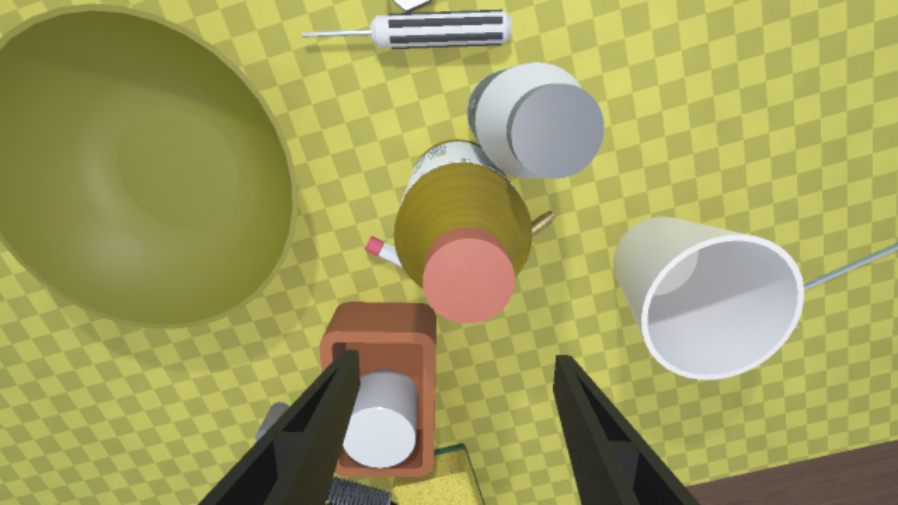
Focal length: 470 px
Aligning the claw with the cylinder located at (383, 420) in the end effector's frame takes five centimetres left and fifteen centimetres down.
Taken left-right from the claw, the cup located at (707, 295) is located sixteen centimetres right.
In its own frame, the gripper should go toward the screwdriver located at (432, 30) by two centimetres left and eight centimetres up.
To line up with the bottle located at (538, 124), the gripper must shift right.
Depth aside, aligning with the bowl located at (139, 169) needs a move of twenty centimetres left and one centimetre up.
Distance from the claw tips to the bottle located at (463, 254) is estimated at six centimetres.
